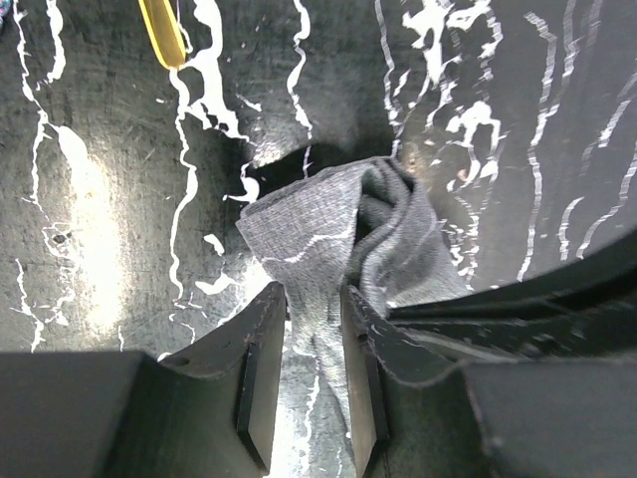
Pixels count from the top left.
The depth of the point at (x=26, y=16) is 132 millimetres.
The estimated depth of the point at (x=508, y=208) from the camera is 219 millimetres.
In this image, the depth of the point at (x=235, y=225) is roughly 177 millimetres.
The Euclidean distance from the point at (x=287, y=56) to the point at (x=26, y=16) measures 91 millimetres.
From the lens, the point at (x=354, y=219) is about 148 millimetres away.
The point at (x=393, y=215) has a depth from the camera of 158 millimetres.
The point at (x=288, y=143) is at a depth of 172 millimetres.
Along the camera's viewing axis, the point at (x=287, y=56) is 160 millimetres out.
